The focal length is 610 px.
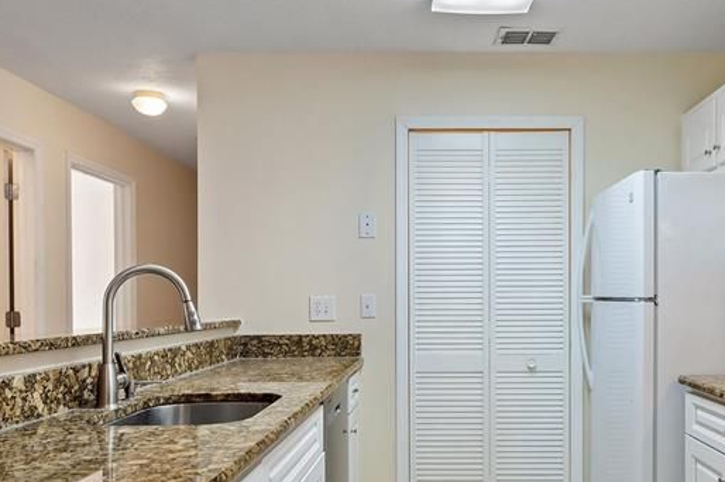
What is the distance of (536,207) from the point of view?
2.90 m

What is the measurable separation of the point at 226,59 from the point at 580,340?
221cm

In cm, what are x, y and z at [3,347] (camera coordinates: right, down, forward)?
(-74, 24, 147)

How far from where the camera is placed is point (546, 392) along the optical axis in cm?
281

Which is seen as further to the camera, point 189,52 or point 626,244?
point 189,52

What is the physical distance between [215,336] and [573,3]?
2071 millimetres

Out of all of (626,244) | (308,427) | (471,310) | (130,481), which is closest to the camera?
(130,481)

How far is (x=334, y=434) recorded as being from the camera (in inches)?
87.9

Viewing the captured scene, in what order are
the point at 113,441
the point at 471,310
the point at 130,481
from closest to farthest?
the point at 130,481 < the point at 113,441 < the point at 471,310

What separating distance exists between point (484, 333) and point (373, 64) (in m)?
1.43

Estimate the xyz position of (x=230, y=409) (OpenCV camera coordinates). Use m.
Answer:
(-0.38, 0.52, 1.94)

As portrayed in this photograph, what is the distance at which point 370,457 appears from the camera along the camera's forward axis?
2.95 metres

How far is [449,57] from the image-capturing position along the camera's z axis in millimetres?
3058

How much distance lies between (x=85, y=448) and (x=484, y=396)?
200cm

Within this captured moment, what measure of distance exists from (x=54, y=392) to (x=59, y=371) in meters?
0.05

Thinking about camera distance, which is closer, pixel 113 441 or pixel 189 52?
pixel 113 441

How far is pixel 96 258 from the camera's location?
17.6 ft

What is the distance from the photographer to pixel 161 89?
13.0 ft

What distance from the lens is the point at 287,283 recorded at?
312cm

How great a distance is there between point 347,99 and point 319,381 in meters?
1.54

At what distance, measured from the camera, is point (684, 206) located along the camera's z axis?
2.07 metres

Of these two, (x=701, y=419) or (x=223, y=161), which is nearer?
(x=701, y=419)

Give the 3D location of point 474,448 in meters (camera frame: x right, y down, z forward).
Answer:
(0.56, 1.03, 2.85)
